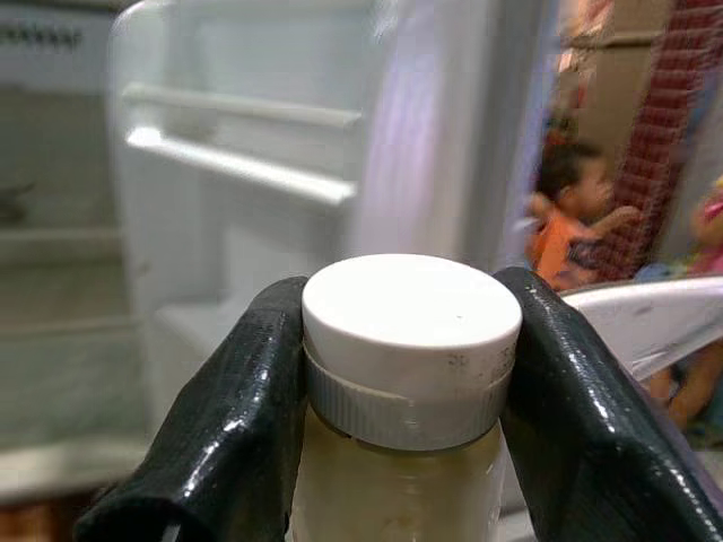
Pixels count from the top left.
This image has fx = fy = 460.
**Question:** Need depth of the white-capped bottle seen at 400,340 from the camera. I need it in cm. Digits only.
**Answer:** 6.5

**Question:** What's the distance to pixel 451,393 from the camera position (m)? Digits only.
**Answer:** 0.067

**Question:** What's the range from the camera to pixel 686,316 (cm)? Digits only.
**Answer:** 41.3

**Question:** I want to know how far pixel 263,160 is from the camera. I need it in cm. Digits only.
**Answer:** 37.3

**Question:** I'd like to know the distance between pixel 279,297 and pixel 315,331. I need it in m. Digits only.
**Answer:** 0.013

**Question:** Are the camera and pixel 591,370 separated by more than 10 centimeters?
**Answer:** No.

